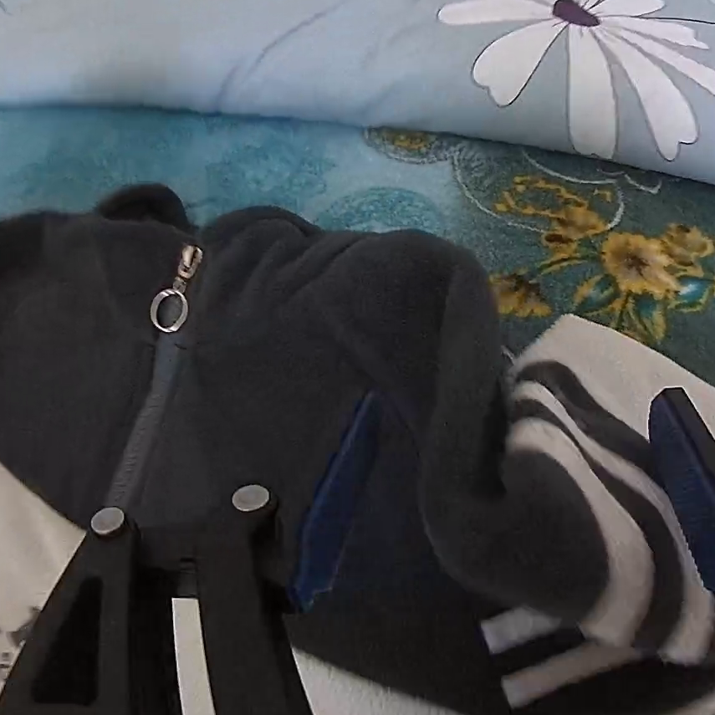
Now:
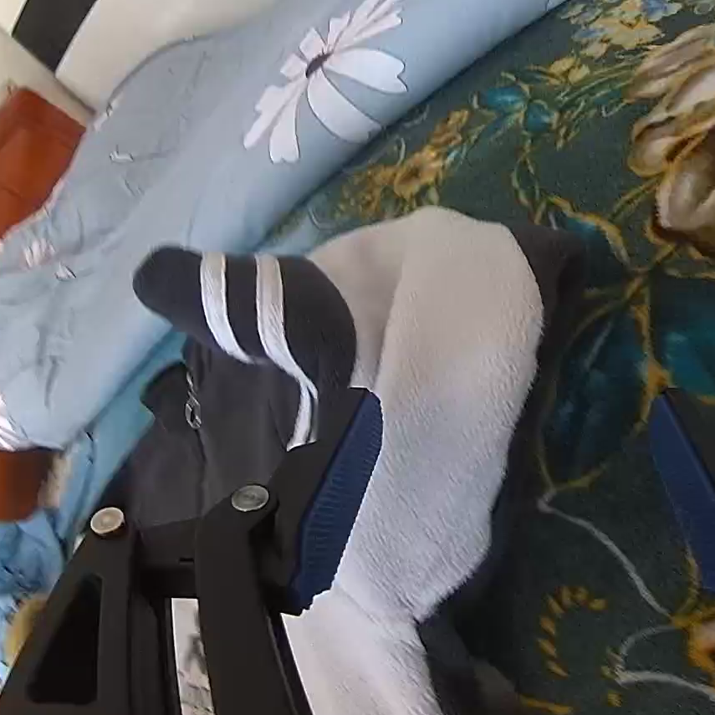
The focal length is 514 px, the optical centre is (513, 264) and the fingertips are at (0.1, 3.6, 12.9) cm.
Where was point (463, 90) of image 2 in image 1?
[707, 209]
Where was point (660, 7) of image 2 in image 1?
out of view
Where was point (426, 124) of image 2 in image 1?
[657, 207]
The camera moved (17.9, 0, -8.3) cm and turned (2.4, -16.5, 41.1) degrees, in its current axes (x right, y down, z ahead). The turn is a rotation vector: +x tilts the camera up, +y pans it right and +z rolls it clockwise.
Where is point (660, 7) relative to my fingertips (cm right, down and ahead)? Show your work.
In image 1: out of view, so can't triangulate
Estimated depth ~ 26.5 cm
Right of the camera ~ 8.6 cm
Down from the camera ~ -15.0 cm
From the fingertips = (right, down, depth) - fingertips = (8.6, -15.0, 26.5) - (0.1, 3.6, 12.9) = (8.5, -18.6, 13.6) cm
Between the fingers? no
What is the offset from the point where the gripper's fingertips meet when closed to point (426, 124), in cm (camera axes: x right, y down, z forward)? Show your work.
In image 1: (657, 207)
Lens distortion: small
Without the rotation = (657, 207) rotated by (-2.4, 16.5, -41.1) degrees = (742, 78)
Disparity in x = 742 - 426 = 316 px
Pixels from centre = 742 - 513 = 229 px
Depth = (focal length * move right - pixels from centre * move ahead) / disparity = (514 * 17.9 - 229 * (-8.3)) / 316 = (9200.6 - (-1900.7)) / 316 = 11101.3 / 316 = 35.1 cm
Right of the camera ~ -6.1 cm
Down from the camera ~ -10.0 cm
From the fingertips = (right, down, depth) - fingertips = (-6.1, -10.0, 35.1) - (0.1, 3.6, 12.9) = (-6.2, -13.6, 22.2) cm
Between the fingers? no
